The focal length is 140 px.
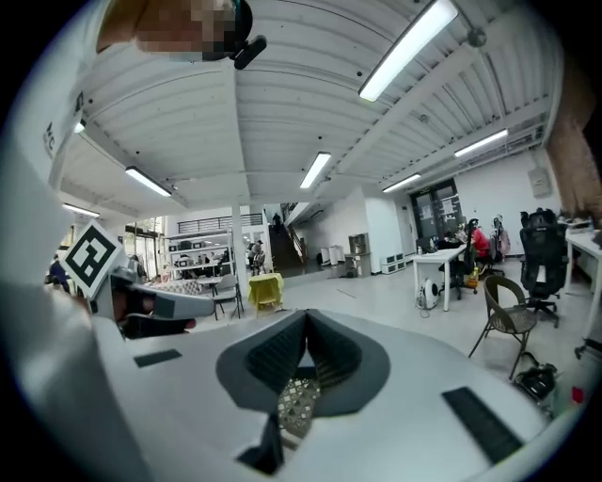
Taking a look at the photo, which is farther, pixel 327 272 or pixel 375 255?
pixel 327 272

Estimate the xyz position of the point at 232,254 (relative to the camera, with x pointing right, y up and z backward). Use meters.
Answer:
(-2.065, -0.406, -3.726)

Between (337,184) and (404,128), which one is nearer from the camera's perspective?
(404,128)

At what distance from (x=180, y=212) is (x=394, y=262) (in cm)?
690.0

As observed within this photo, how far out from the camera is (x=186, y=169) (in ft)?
6.811

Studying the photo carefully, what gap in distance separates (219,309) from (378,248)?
14.916 feet

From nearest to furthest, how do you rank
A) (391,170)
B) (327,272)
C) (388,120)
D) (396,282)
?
1. (388,120)
2. (396,282)
3. (391,170)
4. (327,272)

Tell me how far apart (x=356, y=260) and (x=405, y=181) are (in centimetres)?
256.9

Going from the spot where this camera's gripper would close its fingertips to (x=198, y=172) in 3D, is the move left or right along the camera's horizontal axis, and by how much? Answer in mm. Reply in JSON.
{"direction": "left", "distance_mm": 2144}

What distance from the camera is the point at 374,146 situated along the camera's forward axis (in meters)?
2.338

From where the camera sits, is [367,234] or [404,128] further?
[367,234]

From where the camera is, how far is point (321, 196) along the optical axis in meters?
4.621

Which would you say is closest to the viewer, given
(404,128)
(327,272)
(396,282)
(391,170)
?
(404,128)

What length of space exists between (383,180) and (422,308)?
3.756 meters

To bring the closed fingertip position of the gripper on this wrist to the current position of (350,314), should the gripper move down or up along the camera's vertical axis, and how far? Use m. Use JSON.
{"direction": "down", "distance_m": 1.123}

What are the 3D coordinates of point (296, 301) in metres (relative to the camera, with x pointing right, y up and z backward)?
(-0.205, -1.332, -2.929)

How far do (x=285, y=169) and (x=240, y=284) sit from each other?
10.499ft

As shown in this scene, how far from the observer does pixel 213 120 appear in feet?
4.292

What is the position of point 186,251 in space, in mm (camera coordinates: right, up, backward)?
(-3056, -297, -3002)

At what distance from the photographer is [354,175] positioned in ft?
11.083

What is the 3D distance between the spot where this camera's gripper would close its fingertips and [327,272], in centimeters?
470.2

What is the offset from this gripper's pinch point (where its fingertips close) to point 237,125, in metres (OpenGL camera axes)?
(-0.832, 1.452, -1.251)

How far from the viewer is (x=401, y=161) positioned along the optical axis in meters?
2.869

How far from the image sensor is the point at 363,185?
4.117 metres

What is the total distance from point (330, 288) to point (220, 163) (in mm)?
3726

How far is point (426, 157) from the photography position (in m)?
2.550

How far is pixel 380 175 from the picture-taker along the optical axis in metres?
3.646
